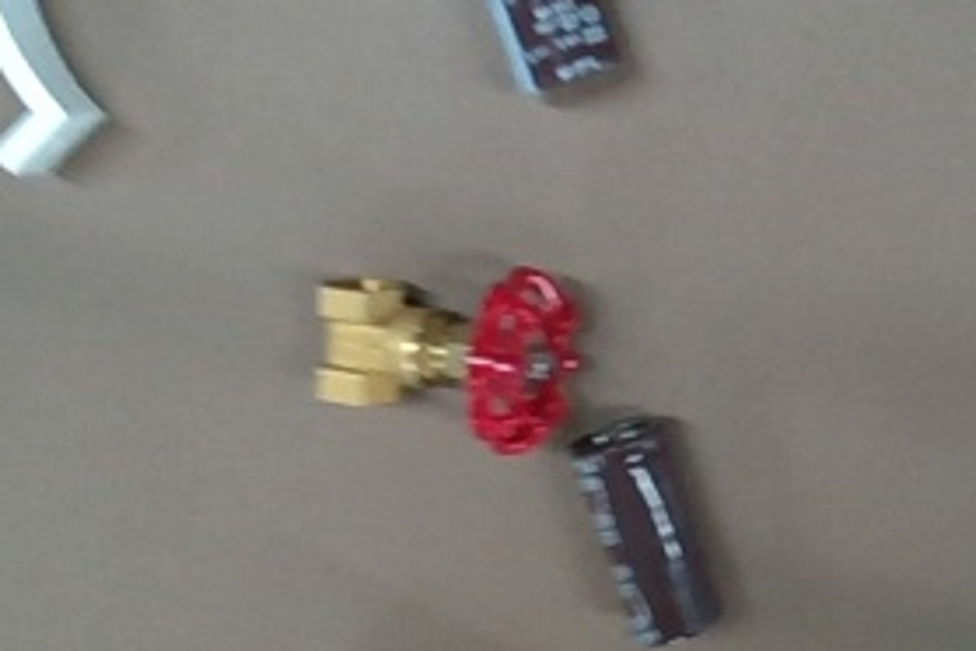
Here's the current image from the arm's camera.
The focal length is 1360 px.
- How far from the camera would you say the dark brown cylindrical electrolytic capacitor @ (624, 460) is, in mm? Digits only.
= 387
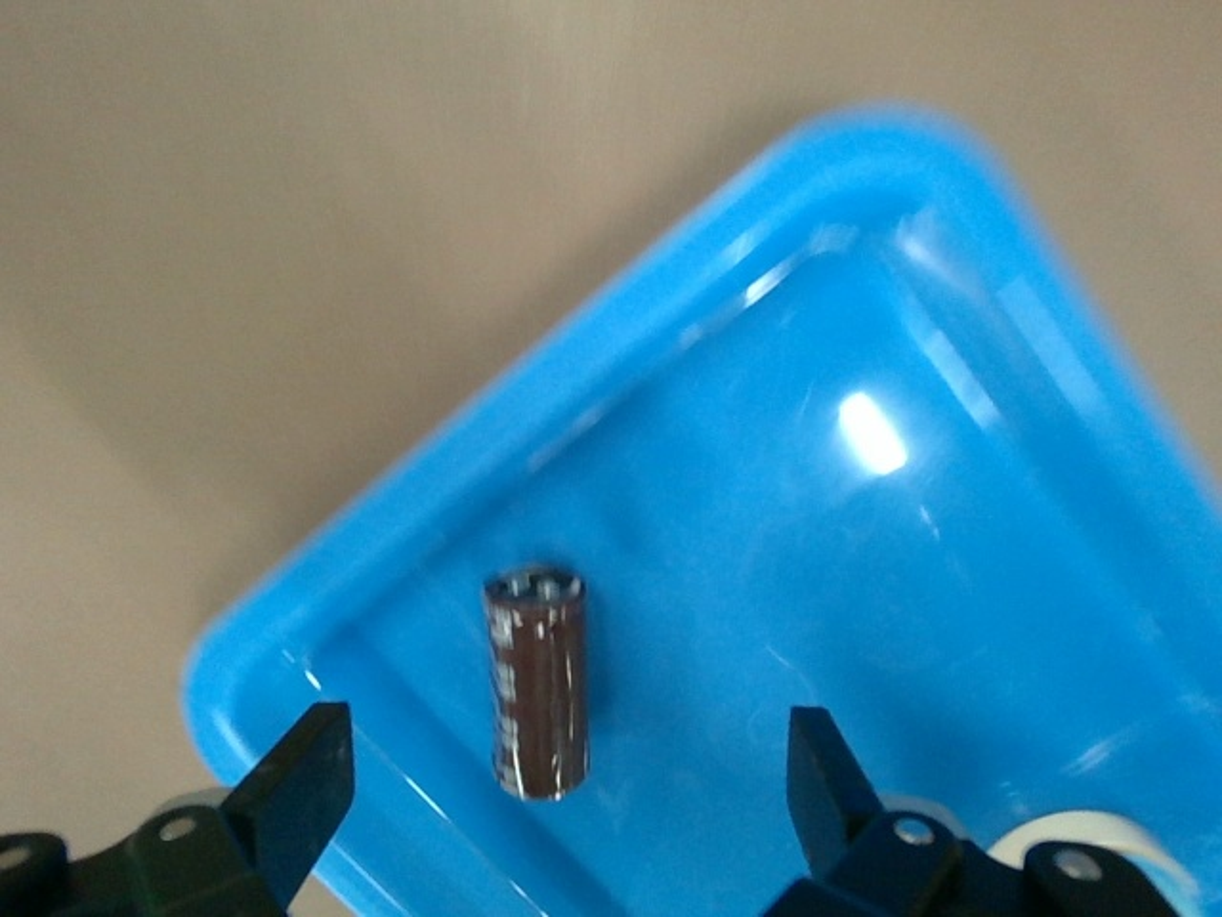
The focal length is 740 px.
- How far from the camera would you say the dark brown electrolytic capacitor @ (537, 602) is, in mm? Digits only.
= 201
